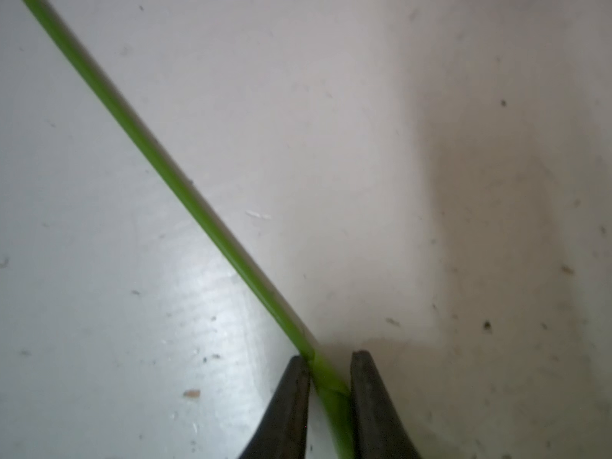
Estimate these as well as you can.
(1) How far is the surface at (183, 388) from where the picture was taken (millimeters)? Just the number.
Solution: 101
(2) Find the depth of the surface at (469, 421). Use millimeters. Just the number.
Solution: 94
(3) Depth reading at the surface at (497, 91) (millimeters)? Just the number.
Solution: 90
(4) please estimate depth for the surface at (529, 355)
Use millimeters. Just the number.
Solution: 92
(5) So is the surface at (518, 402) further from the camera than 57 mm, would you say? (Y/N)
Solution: Y
